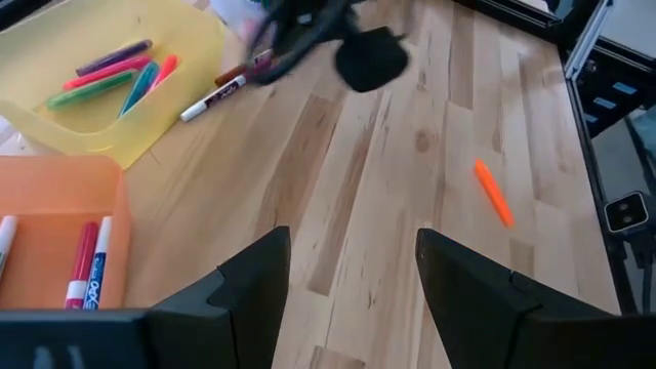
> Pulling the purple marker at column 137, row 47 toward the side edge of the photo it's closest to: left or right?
Left.
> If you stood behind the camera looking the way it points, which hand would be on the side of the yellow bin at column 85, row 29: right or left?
Left.
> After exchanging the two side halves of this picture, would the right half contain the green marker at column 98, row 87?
Yes.
